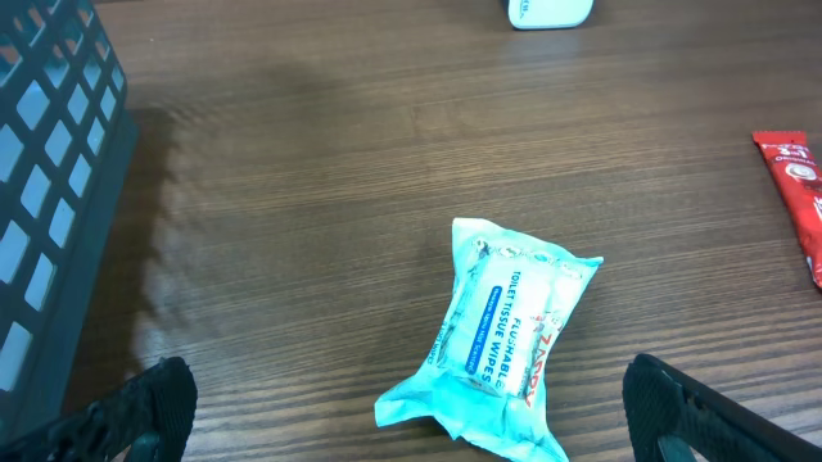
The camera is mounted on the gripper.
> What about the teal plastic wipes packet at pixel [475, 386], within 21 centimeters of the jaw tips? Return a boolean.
True
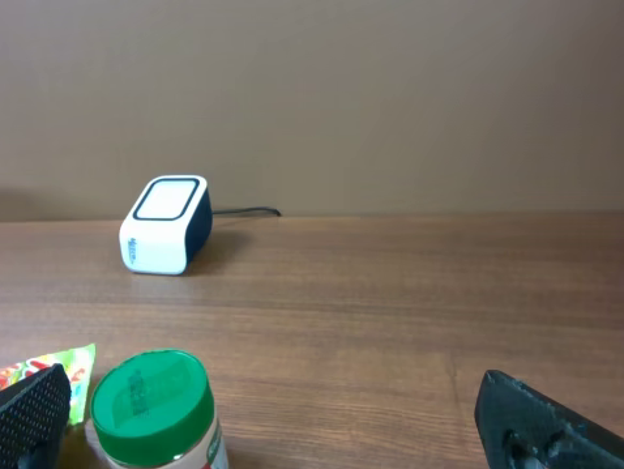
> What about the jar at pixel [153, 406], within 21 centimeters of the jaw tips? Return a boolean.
True
